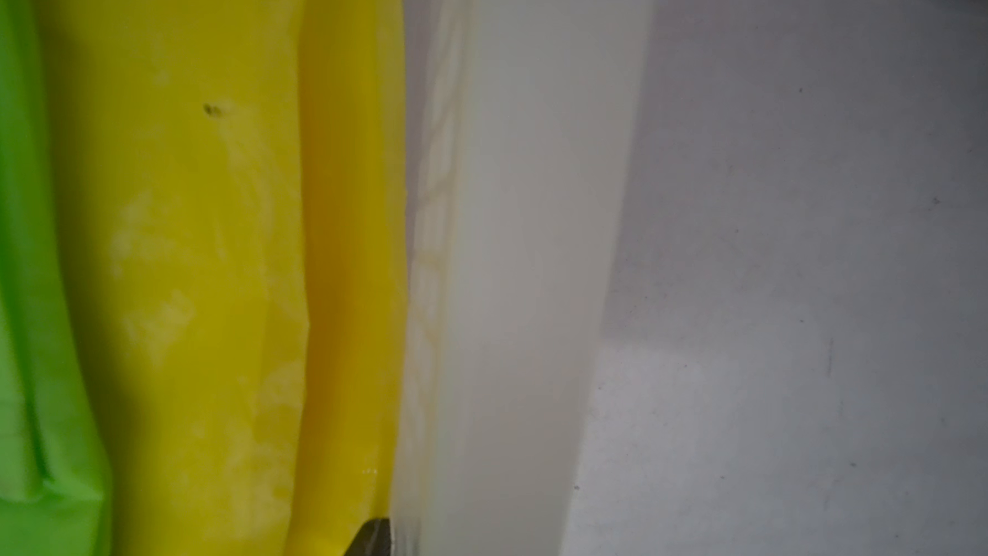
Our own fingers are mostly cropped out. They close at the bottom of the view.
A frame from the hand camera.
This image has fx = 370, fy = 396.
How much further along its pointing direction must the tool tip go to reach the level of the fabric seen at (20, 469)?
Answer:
In the pointing direction, the distance still to close between the jaws and the fabric seen at (20, 469) is 12 mm.
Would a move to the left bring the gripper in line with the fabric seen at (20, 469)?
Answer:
yes
